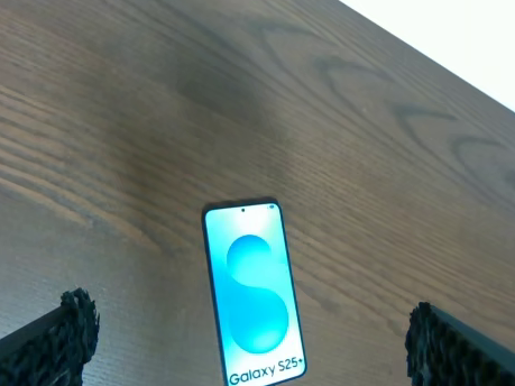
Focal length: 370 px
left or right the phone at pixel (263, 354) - right
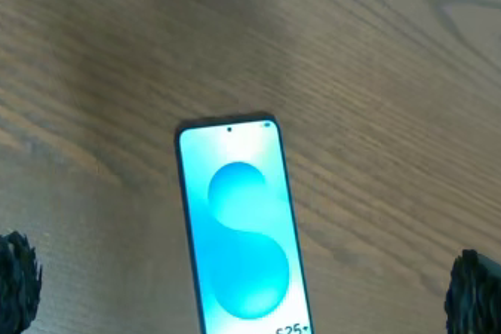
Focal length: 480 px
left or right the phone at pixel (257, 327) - right
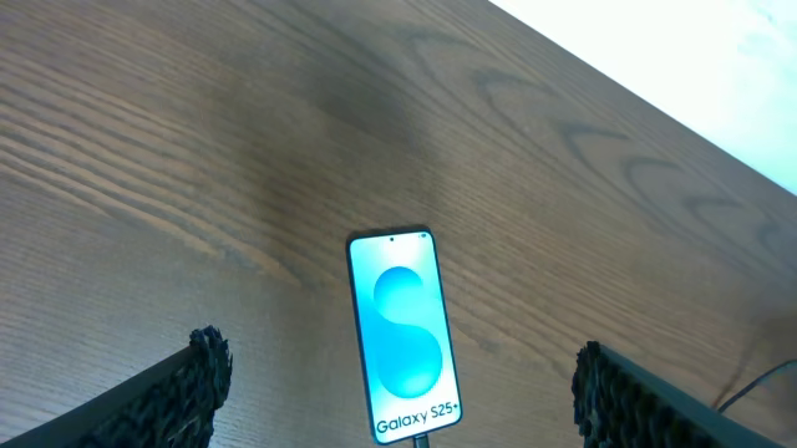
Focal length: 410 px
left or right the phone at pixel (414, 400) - right
